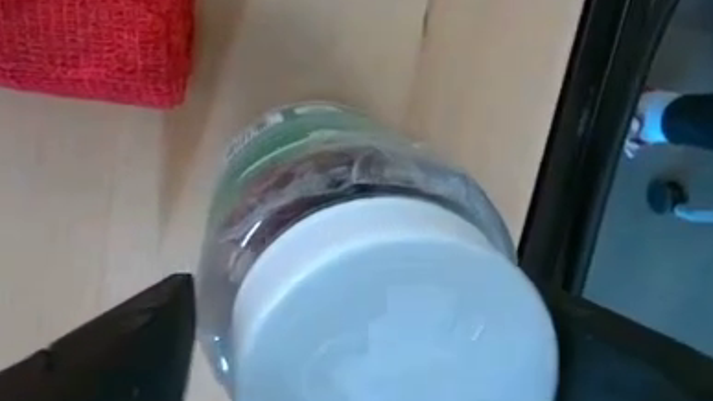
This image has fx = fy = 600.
Tell me the distance from the camera to the point at (577, 50). Measure in millimetres.
203 mm
Tell me the distance from the camera to the point at (391, 236). Measure in millimetres.
83 mm
Tell me the distance from the camera to the point at (430, 341). Measure in millimetres.
86 mm
Tell me the distance from the camera to the point at (284, 251). Measure in millimetres.
88 mm
Tell me the distance from the camera to the point at (695, 282). Measure in millimetres.
1235 mm
Tell me the distance from the camera to the point at (682, 201). Measure in millimetres.
1131 mm
Between the point at (240, 171) and the point at (682, 201), what's the distance (millimetres)?
1176 mm
At what distance from the camera does the point at (240, 171) appear (millimetres)?
132 mm
